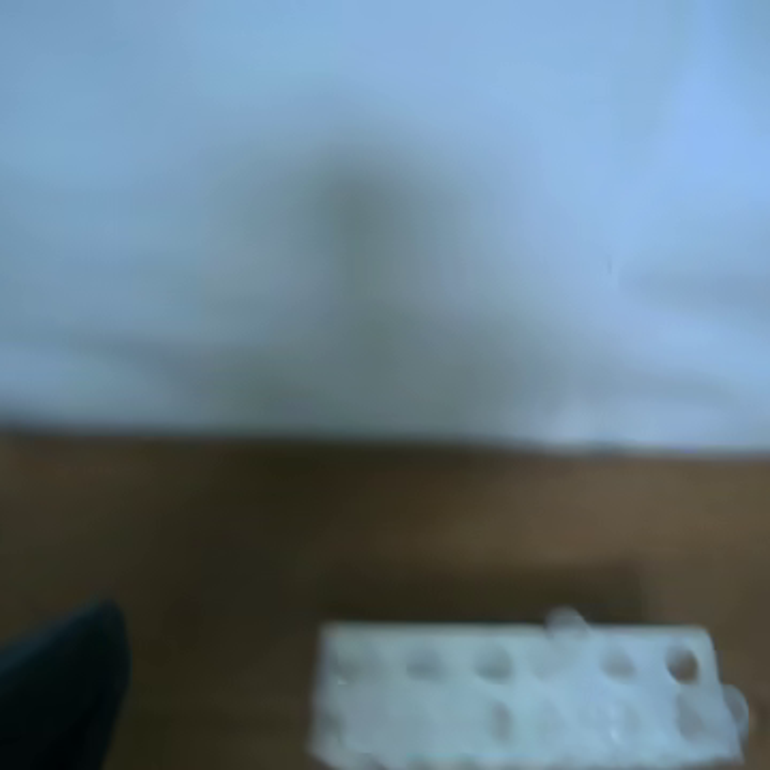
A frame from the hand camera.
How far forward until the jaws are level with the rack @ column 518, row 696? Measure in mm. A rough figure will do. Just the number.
143

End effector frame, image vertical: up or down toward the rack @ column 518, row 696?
down

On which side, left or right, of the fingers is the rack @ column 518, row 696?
right

